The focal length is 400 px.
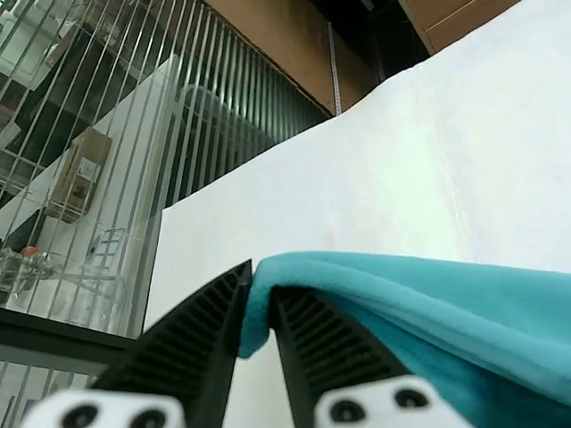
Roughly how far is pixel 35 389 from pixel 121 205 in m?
0.309

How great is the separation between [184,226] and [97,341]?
0.588 ft

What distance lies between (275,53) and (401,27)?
3.117 feet

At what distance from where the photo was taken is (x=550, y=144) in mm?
294

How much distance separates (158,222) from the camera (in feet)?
2.243

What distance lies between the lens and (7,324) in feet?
1.341

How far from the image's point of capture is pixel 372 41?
194.4cm

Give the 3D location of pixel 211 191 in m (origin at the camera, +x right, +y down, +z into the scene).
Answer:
(-0.102, -0.032, 0.560)

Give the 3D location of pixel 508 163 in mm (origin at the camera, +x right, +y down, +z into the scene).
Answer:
(170, -38, 307)

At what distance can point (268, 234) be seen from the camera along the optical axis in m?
0.442

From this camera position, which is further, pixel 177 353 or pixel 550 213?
pixel 550 213

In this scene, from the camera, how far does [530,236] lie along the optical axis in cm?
27.2

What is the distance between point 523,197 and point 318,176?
0.198 metres

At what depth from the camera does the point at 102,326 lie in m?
0.547

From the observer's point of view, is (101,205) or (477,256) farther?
(101,205)

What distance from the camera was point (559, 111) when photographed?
302 millimetres

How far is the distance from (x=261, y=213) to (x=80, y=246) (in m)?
0.316

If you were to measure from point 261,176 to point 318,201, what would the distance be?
110mm

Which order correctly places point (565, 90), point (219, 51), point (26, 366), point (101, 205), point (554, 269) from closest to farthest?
point (554, 269) < point (565, 90) < point (26, 366) < point (101, 205) < point (219, 51)

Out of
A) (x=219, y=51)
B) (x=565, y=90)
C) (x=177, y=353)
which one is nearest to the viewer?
(x=177, y=353)

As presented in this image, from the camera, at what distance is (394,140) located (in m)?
0.390

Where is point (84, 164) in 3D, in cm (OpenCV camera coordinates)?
(-34.2, -8.5, 69.0)

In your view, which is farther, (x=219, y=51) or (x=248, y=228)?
(x=219, y=51)
